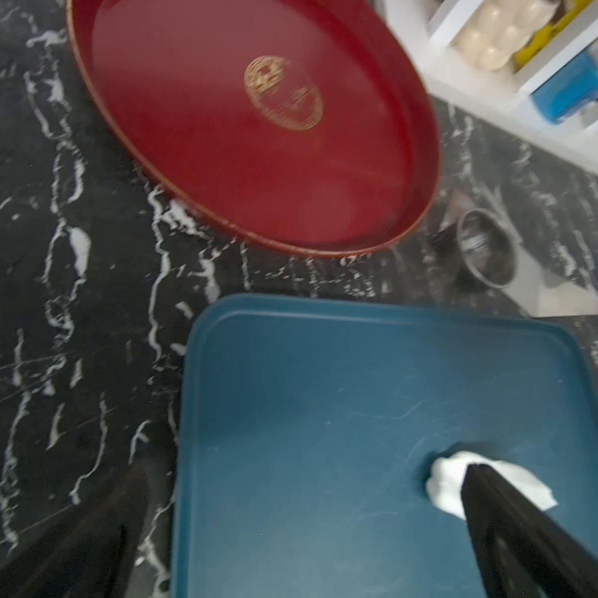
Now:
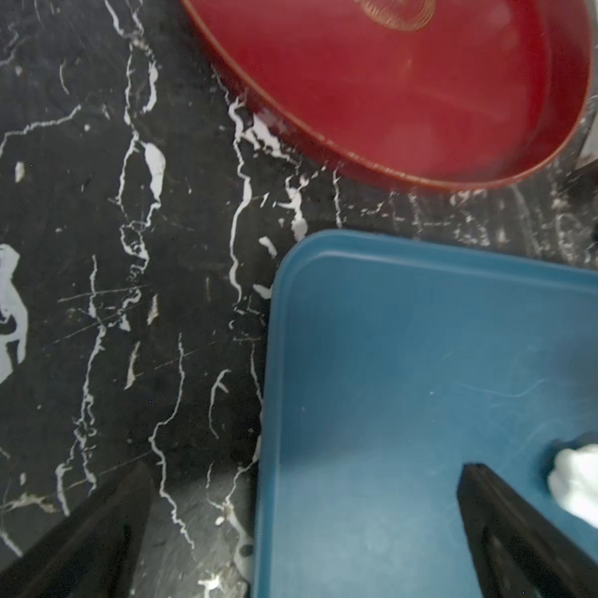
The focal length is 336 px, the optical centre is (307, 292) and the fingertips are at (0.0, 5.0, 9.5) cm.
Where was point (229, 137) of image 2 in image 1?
[148, 219]
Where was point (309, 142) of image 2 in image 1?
[217, 224]
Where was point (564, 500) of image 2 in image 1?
[437, 500]
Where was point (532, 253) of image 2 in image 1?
[409, 300]
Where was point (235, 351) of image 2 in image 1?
[154, 404]
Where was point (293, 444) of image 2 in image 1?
[207, 480]
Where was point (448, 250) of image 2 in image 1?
[338, 303]
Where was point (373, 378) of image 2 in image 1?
[278, 414]
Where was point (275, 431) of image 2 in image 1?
[191, 470]
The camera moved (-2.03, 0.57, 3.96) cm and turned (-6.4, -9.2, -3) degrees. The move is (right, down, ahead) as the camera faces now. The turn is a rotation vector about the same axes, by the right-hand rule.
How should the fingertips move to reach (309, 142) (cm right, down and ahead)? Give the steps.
Match in image 1: (217, 224)
Lens distortion: small, but non-square pixels can throw off triangulation
Depth: about 16.7 cm
Right of the camera: about 0.1 cm
Down from the camera: about -7.0 cm
From the fingertips = (right, down, depth) - fingertips = (0.1, -7.0, 16.7) - (0.0, 5.0, 9.5) = (0.1, -12.0, 7.2) cm
Between the fingers? no
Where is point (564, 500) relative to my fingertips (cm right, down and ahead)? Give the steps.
Match in image 1: (437, 500)
Lens distortion: small
With the camera's turn undone = (437, 500) rotated by (6.4, 9.2, 3) degrees = (482, 472)
Parallax in x = 482 - 564 = -82 px
Pixels from centre = 482 - 307 = 175 px
Depth = (focal length * move right - pixels from centre * move ahead) / parallax = (336 * (-2.03) - 175 * 3.96) / (-82) = (-682.08 - 693) / (-82) = -1375.08 / (-82) = 16.8 cm
Right of the camera: about 12.9 cm
Down from the camera: about 9.8 cm
From the fingertips = (right, down, depth) - fingertips = (12.9, 9.8, 16.8) - (0.0, 5.0, 9.5) = (12.9, 4.8, 7.3) cm
Between the fingers? no
